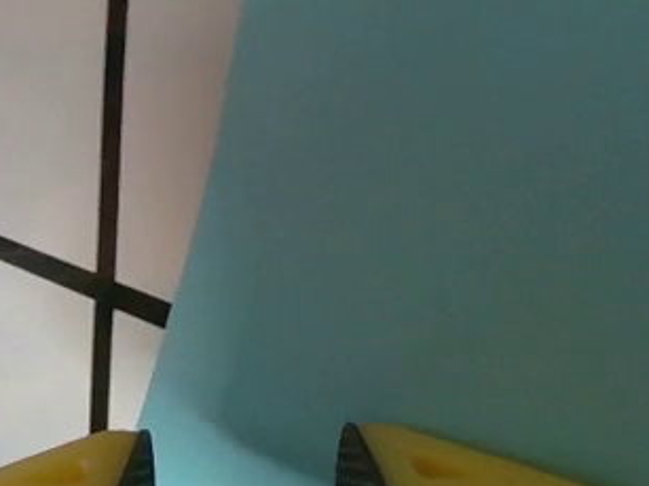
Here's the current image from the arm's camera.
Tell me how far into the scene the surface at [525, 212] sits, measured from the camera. around 3.1 inches
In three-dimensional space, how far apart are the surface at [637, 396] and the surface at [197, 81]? around 2.2 inches
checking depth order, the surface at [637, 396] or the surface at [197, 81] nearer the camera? the surface at [637, 396]
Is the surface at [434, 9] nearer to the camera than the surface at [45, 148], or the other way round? the surface at [434, 9]
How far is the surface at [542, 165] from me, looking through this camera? around 3.0 inches
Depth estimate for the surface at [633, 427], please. around 3.1 inches
